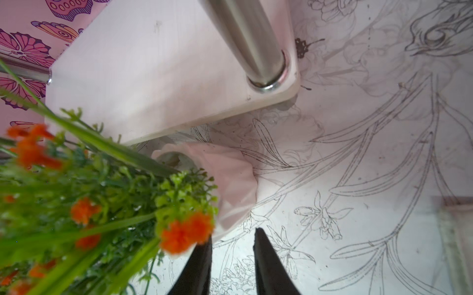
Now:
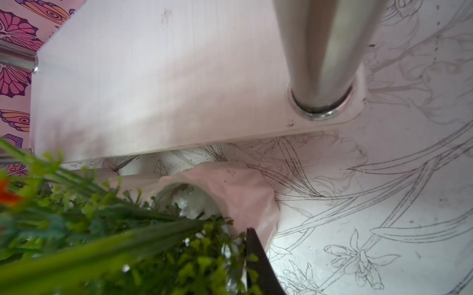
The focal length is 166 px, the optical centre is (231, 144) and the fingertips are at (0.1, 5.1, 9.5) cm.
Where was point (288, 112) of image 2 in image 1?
[247, 90]
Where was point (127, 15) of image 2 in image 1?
[127, 28]
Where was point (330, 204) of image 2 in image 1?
[297, 173]
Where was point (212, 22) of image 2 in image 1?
[192, 28]
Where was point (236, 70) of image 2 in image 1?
[210, 63]
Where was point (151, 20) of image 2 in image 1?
[146, 30]
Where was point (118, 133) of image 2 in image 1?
[120, 125]
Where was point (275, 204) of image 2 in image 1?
[253, 178]
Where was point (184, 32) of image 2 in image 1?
[171, 38]
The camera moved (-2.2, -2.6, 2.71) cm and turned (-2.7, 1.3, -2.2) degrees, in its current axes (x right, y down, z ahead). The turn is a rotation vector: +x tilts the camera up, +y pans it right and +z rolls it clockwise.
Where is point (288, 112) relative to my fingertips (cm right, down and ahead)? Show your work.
Same point in image 1: (247, 90)
Lens distortion: small
With the camera's turn undone = (247, 90) rotated by (2.7, -1.3, 2.2) degrees = (246, 82)
Disparity in x = 246 - 288 = -42 px
Pixels from centre = 246 - 231 = 15 px
Depth = (focal length * move right - pixels from centre * move ahead) / disparity = (166 * (-2.2) - 15 * 2.71) / (-42) = (-365.2 - 40.65) / (-42) = -405.85 / (-42) = 9.7 cm
Right of the camera = (x - centre x) * depth / focal length = (288 - 231) * 9.7 / 166 = 3.3 cm
Down from the camera = (y - centre y) * depth / focal length = (112 - 144) * 9.7 / 166 = -1.9 cm
From the fingertips = (right, down, depth) - fingertips = (3.3, -1.9, 9.7) - (0.1, 5.1, 9.5) = (3.2, -7.0, 0.2) cm
Between the fingers? no
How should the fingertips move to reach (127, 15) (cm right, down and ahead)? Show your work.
Same point in image 1: (127, 28)
Lens distortion: small
With the camera's turn undone = (127, 28) rotated by (2.7, -1.3, 2.2) degrees = (123, 10)
Disparity in y = 10 - 15 = -5 px, too small to triangulate
Depth: about 17.8 cm
Right of the camera: about -11.2 cm
Down from the camera: about -13.0 cm
From the fingertips = (right, down, depth) - fingertips = (-11.2, -13.0, 17.8) - (0.1, 5.1, 9.5) = (-11.3, -18.1, 8.3) cm
Between the fingers? no
